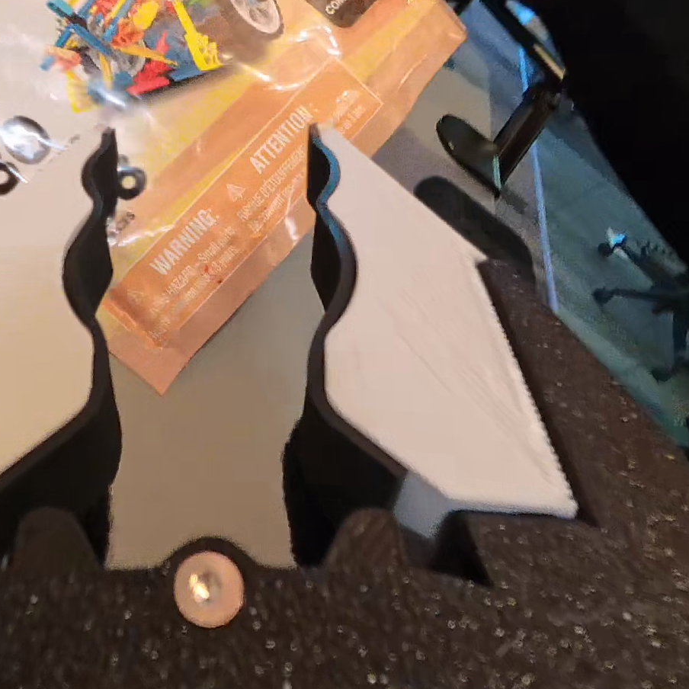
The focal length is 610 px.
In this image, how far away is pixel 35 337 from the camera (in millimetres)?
75

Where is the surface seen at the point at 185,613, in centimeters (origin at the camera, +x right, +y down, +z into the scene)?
(-1.4, 2.1, 5.5)

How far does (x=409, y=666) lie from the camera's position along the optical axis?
56mm

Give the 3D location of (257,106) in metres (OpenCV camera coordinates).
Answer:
(-0.038, -0.102, 0.241)

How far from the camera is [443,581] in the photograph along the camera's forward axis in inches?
2.40

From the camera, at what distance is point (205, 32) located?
231 millimetres

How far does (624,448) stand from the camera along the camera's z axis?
7.9 cm

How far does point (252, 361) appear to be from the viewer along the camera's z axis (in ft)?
0.903

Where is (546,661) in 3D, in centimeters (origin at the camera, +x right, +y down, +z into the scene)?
(1.4, 2.2, 5.8)

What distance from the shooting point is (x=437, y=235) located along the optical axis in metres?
0.101

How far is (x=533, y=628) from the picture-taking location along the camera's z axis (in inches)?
2.35

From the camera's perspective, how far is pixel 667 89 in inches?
14.22
